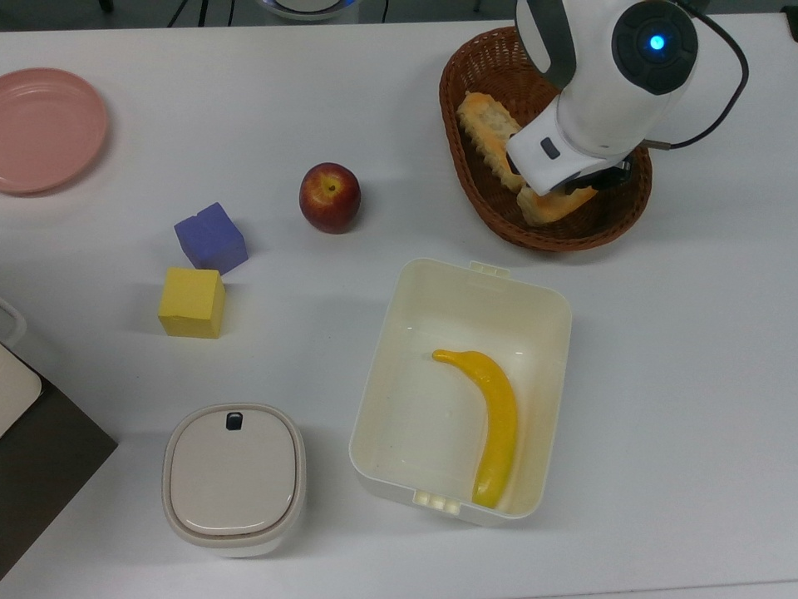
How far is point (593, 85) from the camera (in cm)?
60.4
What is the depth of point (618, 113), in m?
0.605
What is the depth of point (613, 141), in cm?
66.5
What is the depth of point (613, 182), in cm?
83.9
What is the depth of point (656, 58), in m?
0.568
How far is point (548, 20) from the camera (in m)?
0.622
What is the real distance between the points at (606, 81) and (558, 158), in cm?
12.7
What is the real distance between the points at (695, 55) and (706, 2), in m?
0.103
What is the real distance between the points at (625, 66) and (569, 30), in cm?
7.0
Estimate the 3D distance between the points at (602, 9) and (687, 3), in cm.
10.4
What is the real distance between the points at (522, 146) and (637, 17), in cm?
17.2
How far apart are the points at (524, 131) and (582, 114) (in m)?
0.080
